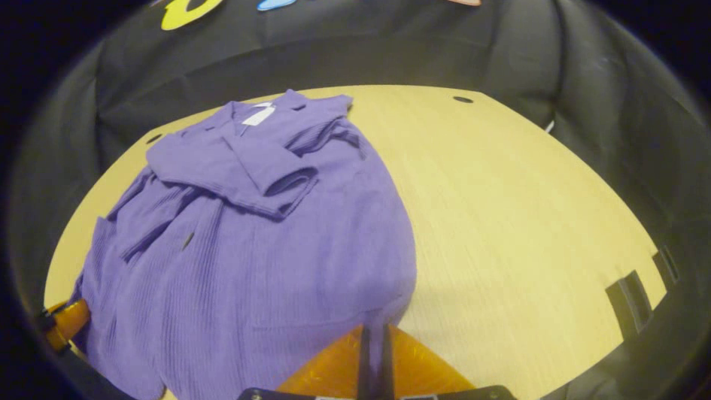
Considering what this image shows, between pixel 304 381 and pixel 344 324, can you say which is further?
pixel 344 324

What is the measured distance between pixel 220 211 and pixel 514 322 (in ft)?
0.91

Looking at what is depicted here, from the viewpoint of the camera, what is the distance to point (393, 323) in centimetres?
13.4

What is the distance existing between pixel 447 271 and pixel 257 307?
0.14 metres

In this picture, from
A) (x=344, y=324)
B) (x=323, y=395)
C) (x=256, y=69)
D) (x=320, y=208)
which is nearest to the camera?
(x=323, y=395)

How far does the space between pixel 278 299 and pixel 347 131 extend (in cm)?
24.6

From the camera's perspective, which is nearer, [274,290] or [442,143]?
[274,290]

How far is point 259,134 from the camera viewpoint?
350mm

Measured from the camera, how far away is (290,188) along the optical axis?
0.23m

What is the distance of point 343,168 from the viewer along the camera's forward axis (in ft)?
0.88

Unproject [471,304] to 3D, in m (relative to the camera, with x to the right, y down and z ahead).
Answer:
(0.082, 0.081, 0.140)

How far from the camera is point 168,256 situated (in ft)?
0.54

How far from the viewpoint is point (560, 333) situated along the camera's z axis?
0.10 m

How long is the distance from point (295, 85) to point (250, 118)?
9.99 inches

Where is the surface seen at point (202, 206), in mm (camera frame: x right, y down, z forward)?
(-156, 1, 211)

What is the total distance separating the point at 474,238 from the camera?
0.615 ft

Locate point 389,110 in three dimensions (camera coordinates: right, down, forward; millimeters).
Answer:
(60, -194, 426)

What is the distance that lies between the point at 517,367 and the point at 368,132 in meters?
0.36

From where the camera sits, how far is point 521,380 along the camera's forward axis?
0.281 feet

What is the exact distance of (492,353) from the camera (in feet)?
0.35

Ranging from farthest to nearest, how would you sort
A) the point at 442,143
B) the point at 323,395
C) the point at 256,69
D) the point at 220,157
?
the point at 256,69
the point at 442,143
the point at 220,157
the point at 323,395

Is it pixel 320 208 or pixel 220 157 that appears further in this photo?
pixel 220 157

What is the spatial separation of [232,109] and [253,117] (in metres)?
0.09
